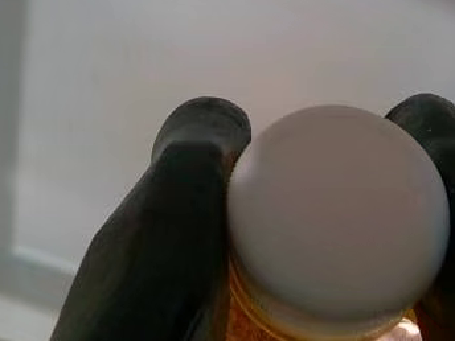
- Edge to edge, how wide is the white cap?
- 2.8 cm
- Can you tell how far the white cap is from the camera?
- 6.7 cm
